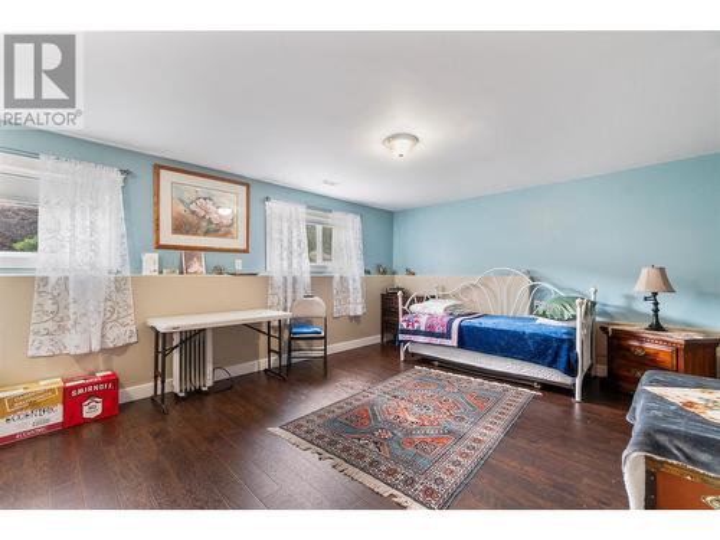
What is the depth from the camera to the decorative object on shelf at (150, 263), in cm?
276.4
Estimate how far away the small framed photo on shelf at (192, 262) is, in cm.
306.6
